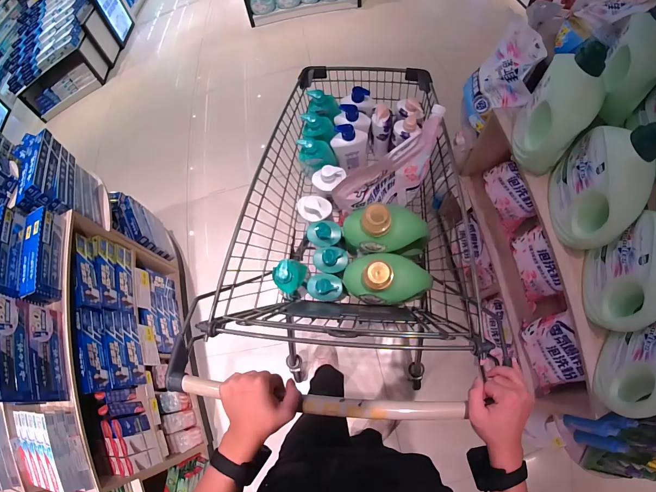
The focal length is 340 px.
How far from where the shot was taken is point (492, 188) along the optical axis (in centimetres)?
97.2

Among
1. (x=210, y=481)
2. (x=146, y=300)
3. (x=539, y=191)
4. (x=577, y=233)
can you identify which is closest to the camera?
(x=210, y=481)

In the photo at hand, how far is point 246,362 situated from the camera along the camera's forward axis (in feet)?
4.375

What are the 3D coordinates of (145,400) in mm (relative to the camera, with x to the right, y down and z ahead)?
(-647, 515, 939)

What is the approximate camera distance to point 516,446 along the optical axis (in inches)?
12.87

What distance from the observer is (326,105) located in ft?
2.874

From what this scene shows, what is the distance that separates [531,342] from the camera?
793 mm

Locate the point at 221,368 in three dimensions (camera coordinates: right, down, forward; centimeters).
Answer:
(-49.7, 54.9, 140.8)

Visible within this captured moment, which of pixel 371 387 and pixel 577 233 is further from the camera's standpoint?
pixel 371 387

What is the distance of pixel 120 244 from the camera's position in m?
1.044

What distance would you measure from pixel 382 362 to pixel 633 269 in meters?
1.088

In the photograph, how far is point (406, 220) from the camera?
73.0cm

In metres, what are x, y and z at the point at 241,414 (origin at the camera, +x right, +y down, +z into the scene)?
(-0.114, 0.210, 0.374)

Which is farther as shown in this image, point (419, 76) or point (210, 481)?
point (419, 76)

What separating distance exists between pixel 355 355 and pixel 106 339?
97.5 cm

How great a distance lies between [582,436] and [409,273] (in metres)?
0.696

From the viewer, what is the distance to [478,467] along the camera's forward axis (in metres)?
0.360

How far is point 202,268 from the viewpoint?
158.1 centimetres

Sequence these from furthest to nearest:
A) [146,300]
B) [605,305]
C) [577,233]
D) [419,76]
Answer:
[146,300] → [419,76] → [577,233] → [605,305]

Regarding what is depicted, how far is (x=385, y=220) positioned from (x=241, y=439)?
490 millimetres

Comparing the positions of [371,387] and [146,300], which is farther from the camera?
[371,387]

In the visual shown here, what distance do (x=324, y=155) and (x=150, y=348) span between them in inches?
35.45

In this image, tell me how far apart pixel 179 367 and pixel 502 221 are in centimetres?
97.1
